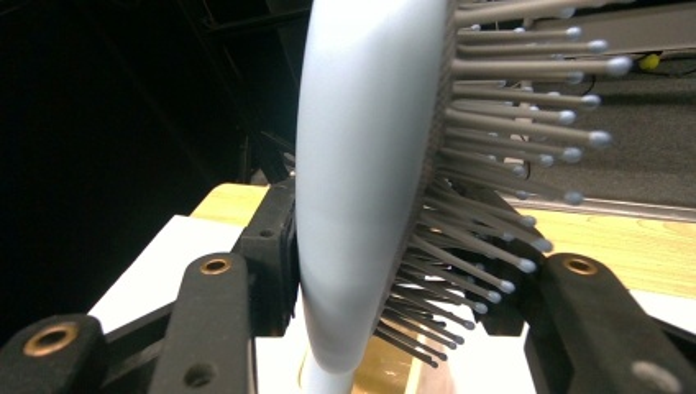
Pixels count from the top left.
farthest of the hairbrush @ (361, 187) and pixel (258, 168): Pixel (258, 168)
depth to pixel (683, 186): 1.09 m
viewer distance to pixel (419, 20): 0.05 m
pixel (141, 220) distance from lens: 1.26 m
pixel (337, 230) camera depth: 0.06 m
pixel (539, 222)/pixel (629, 43) farther from lens: Pixel (629, 43)
